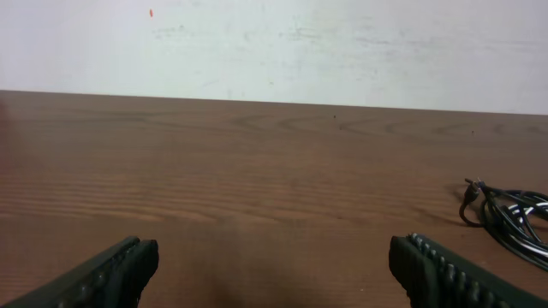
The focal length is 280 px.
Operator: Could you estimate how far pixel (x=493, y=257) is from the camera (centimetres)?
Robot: Somewhere near 30cm.
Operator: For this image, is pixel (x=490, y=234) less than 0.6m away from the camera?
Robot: yes
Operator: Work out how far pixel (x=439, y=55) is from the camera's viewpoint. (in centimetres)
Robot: 57cm.
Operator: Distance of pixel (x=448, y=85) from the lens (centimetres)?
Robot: Roughly 60cm from the viewpoint.
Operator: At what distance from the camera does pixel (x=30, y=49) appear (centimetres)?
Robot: Estimated at 54cm.
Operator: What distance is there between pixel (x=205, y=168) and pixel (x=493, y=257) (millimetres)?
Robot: 363mm or so.
